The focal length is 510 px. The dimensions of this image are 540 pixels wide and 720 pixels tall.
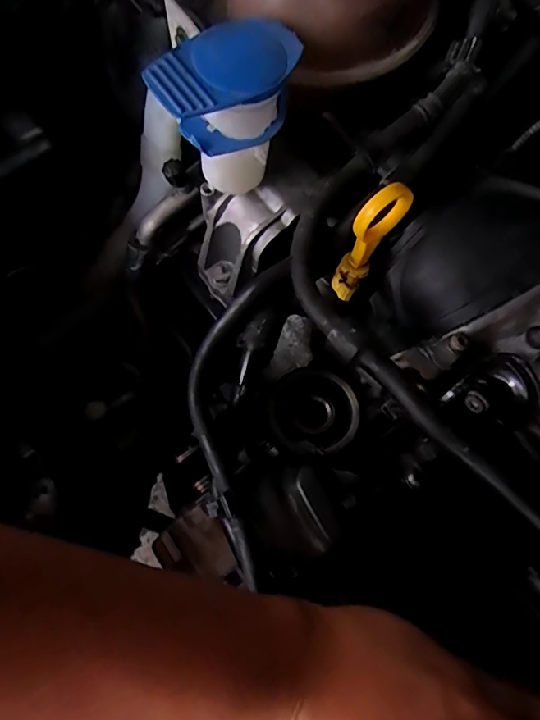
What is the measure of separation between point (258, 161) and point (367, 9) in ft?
0.38

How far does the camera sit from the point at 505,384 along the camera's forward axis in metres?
0.29

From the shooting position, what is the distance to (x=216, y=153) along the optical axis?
0.32 metres

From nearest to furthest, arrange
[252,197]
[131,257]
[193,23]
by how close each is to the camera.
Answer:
[193,23] → [252,197] → [131,257]

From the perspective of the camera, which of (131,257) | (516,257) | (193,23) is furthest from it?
(131,257)

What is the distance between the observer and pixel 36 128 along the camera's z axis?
0.39m

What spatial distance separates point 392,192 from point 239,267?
17.0 cm

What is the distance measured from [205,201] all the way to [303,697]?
0.34m

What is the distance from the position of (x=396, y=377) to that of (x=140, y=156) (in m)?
0.34

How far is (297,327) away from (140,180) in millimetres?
217

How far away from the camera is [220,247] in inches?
18.44

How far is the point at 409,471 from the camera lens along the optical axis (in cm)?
28.4

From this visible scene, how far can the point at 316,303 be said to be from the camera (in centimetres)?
31.7

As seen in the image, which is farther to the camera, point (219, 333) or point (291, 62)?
point (219, 333)

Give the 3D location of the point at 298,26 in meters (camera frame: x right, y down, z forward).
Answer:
(0.019, -0.226, 0.344)

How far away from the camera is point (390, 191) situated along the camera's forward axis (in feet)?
0.95

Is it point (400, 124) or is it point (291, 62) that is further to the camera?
point (400, 124)

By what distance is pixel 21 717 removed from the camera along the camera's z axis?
15.0 cm

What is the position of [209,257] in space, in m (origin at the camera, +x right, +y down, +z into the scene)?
(-0.056, -0.095, 0.471)

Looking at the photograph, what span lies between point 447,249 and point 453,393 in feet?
0.29

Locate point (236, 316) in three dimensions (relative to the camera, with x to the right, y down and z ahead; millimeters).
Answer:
(-23, -31, 357)

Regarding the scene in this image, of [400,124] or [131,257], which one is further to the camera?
[131,257]

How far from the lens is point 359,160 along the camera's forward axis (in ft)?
1.12
